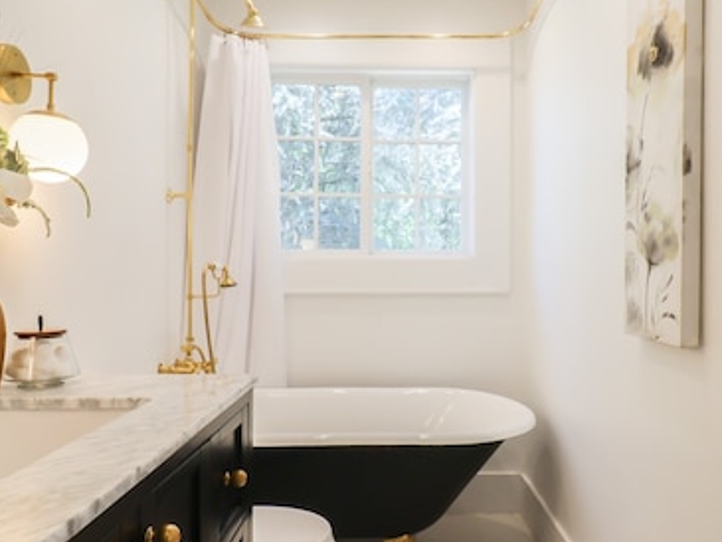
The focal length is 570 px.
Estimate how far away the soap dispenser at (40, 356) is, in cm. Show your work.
Edges: (40, 315), (40, 388)
Real span ~ 15.3 cm
Span in pixels = 388 - 315 = 73 px
Distance = focal length * real span / span in pixels = 570 * 15.3 / 73 = 119.5 cm
